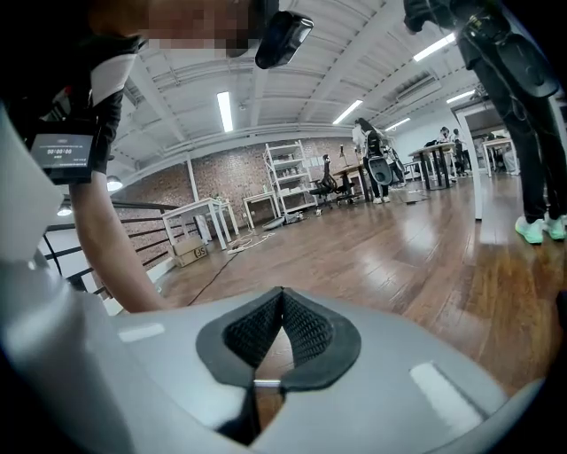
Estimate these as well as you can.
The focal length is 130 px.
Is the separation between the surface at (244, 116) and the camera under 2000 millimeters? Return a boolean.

False

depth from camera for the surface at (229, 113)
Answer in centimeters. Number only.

204

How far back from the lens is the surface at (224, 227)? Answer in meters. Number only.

2.31

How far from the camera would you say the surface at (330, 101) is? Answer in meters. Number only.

2.63

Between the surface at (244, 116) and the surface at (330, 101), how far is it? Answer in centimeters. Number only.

223

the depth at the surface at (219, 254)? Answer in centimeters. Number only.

162

